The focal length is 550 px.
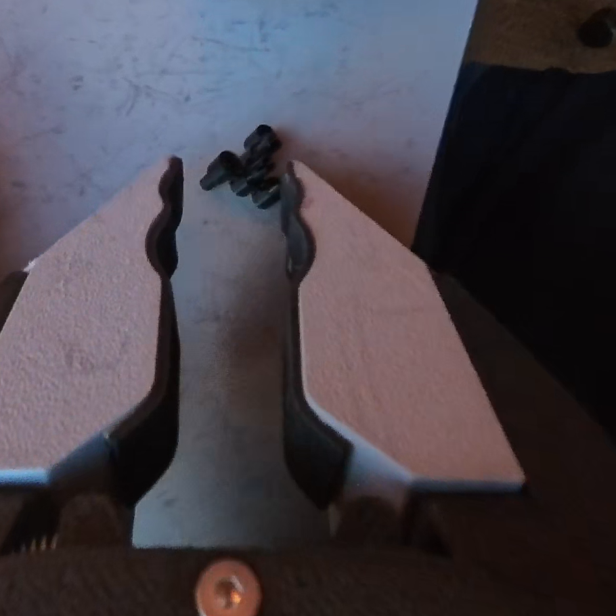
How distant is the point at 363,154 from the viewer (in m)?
0.174

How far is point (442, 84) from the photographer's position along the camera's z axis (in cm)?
18.3

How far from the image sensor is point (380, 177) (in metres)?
0.174

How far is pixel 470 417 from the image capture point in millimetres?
77

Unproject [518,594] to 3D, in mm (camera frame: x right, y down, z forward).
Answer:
(18, 25, 59)

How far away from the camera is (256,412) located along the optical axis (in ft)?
0.512

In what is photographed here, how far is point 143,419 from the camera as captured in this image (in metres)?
0.071

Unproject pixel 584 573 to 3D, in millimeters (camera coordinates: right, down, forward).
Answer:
(27, 25, 65)

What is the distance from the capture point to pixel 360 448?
72 millimetres

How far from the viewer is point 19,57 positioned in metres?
0.161
